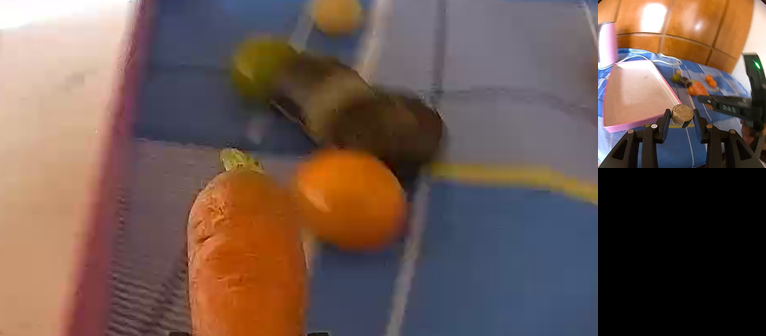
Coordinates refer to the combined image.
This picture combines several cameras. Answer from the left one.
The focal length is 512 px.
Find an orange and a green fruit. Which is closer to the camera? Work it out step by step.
Orange: at (350, 198), depth ≈ 16.4 cm
Green fruit: at (263, 66), depth ≈ 22.1 cm
Compare the depths: 16.4 < 22.1
Closer to the camera: orange
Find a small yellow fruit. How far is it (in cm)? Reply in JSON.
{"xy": [335, 9], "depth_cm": 25.5}
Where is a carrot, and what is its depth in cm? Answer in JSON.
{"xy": [250, 296], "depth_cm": 10.8}
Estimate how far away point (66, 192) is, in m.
0.224
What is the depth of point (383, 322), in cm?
15.9
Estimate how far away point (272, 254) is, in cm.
11.1
